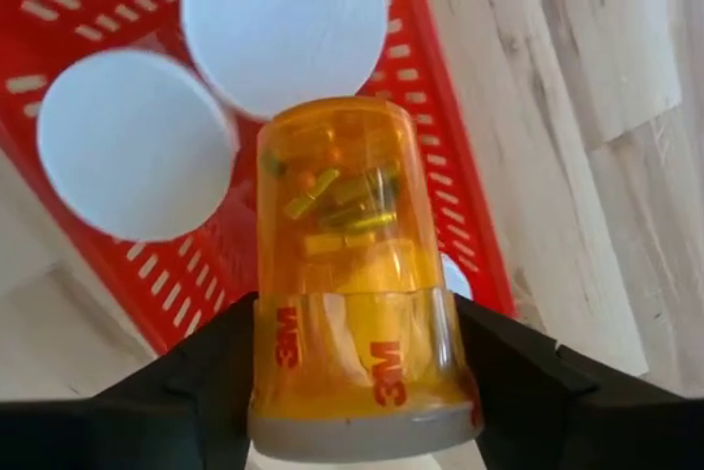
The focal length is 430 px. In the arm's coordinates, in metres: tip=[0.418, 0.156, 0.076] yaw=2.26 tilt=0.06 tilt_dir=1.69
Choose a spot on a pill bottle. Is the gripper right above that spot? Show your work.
Pill bottle: pixel (351, 287)
Going straight down, the gripper lands at: (360, 308)
Gap right in the picture ≈ -0.006 m
Gap up in the picture ≈ 0.021 m
Picture right, in the arm's axes = (cos(yaw), sin(yaw)) = (cos(2.26), sin(2.26)) = (-0.636, 0.772)
Picture up, in the arm's axes = (-sin(yaw), cos(yaw)) = (-0.772, -0.636)
Move = gap right × picture right + gap up × picture up = -0.006 × (-0.636, 0.772) + 0.021 × (-0.772, -0.636) = (-0.012, -0.018) m
New position = tip + move = (0.418, 0.156) + (-0.012, -0.018) = (0.406, 0.138) m
Distance to move = √((-0.012)² + (-0.018)²) = 0.022 m
Lined up (within 0.02 m)? 0.022 ≥ 0.02, so no
